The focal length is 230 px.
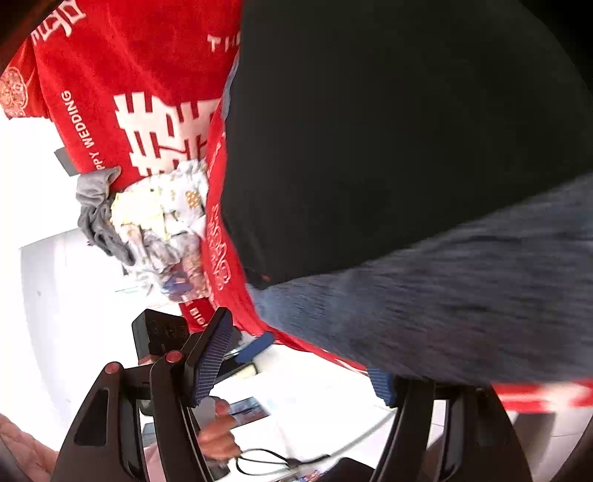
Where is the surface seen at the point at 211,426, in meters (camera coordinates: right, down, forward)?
(-0.082, 0.174, 0.169)

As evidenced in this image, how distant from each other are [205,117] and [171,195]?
26.5 centimetres

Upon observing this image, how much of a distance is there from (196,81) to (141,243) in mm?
579

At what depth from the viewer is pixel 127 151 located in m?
0.491

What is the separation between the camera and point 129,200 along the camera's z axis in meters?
0.629

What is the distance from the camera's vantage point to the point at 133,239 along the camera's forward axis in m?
0.662

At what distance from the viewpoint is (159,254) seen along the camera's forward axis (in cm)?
73.4

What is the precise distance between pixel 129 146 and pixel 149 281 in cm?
56.0

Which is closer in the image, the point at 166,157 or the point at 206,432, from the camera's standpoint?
the point at 206,432

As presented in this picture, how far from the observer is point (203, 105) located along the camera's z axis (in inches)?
16.59

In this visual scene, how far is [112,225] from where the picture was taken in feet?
2.144

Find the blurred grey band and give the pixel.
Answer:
[463,289]

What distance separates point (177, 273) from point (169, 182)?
39.4cm

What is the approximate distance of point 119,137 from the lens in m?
0.430

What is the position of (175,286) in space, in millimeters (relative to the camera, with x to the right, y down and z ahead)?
(-501, 134, 868)

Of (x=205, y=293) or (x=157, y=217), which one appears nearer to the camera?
(x=157, y=217)

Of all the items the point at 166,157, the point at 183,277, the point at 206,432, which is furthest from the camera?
the point at 183,277

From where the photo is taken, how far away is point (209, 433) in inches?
6.31
